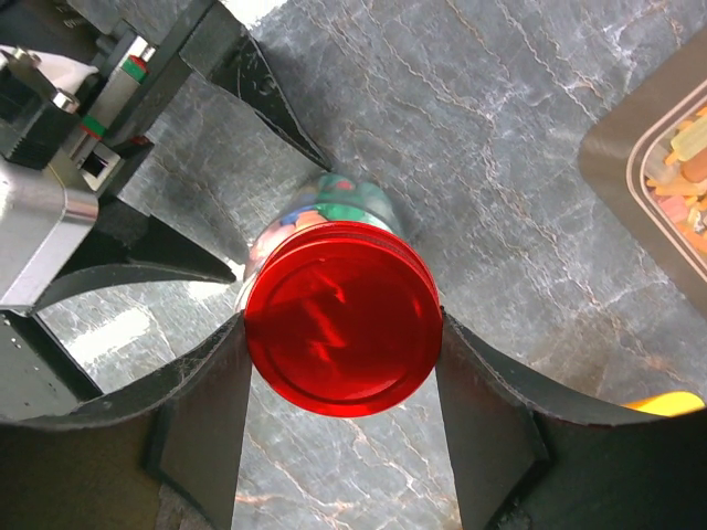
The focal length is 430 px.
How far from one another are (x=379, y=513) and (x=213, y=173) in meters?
0.30

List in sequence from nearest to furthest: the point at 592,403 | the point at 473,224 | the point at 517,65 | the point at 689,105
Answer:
the point at 592,403, the point at 689,105, the point at 517,65, the point at 473,224

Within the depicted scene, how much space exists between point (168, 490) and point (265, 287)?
6.5 cm

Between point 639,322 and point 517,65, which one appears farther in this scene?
point 639,322

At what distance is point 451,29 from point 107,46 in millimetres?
169

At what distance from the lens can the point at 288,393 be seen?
139mm

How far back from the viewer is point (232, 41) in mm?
144

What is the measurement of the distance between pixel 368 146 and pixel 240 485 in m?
0.29

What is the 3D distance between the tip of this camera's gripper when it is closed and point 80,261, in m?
0.12

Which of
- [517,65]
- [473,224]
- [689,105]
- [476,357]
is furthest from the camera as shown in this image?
[473,224]

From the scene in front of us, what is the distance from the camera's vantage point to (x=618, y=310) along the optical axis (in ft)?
0.92

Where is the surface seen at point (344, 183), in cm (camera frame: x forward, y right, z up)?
(22.4, -0.4, 4.2)

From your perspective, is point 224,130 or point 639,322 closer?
point 224,130

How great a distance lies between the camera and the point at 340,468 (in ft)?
1.11

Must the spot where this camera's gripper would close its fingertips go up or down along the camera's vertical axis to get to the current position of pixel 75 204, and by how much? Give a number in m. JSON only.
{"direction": "up", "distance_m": 0.036}

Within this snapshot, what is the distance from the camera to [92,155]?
7.38 inches

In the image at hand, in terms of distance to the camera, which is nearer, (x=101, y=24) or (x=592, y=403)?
(x=592, y=403)

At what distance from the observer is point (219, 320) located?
0.975ft

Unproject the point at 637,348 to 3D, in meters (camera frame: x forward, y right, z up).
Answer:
(0.290, 0.194, -0.056)

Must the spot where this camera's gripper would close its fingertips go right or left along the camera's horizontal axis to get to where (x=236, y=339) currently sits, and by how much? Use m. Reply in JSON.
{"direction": "left", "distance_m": 0.031}

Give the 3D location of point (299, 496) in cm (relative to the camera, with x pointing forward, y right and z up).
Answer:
(35.1, -4.2, -18.8)

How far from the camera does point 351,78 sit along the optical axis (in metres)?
0.24

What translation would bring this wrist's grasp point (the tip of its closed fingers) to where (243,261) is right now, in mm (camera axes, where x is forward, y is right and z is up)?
(133, -68, 24)

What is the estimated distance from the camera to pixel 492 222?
26.5 cm

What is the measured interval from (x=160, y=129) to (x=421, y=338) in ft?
0.68

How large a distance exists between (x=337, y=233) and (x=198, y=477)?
7.4 cm

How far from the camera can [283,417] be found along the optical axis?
324mm
